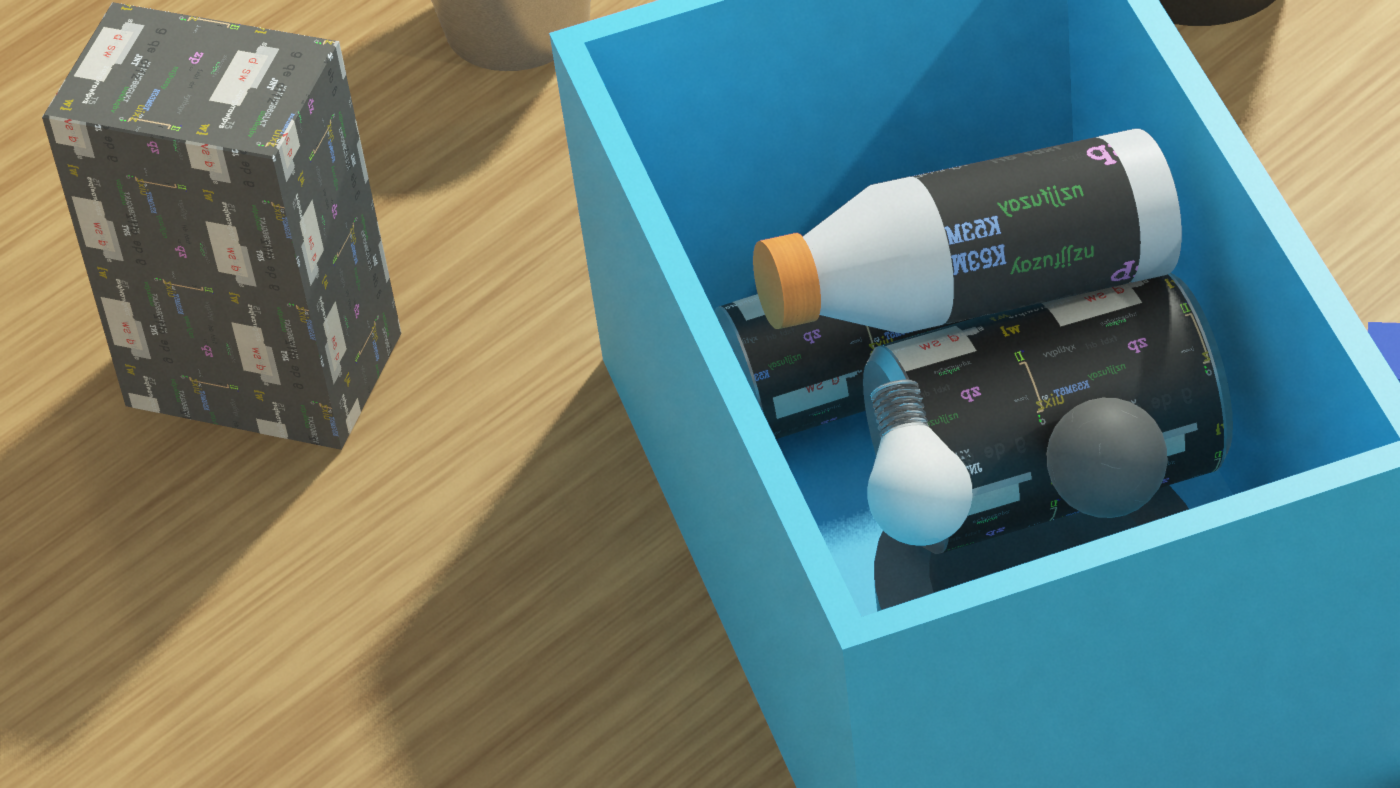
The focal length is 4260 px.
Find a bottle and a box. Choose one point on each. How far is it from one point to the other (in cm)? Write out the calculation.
Bottle: pixel (981, 238), depth ≈ 140.9 cm
Box: pixel (226, 222), depth ≈ 152.2 cm
Difference across the image ≈ 26.3 cm
Depth difference = 152.2 − 140.9 = 11.3 cm
Total distance = √(difference across the image² + depth difference²) = √(26.3² + 11.3²) = 28.6 cm
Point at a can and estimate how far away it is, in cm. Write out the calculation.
Location: (1050, 371)
Edges: (941, 440), (1220, 356)
Apparent size = √((1220 − 941)² + (440 − 356)²) = 291 px
Physical size ≈ 10.0 cm
Depth = focal length × physical size ÷ apparent size = 4260 × 10.0 ÷ 291 = 146.4 cm
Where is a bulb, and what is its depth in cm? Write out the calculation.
Location: (914, 471)
Edges: (875, 462), (961, 462)
Apparent size = 961 − 875 = 86 px
Physical size ≈ 2.8 cm
Depth = focal length × physical size ÷ apparent size = 4260 × 2.8 ÷ 86 = 138.7 cm
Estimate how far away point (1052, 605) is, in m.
1.317
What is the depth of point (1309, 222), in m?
1.634
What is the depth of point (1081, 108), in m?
1.582
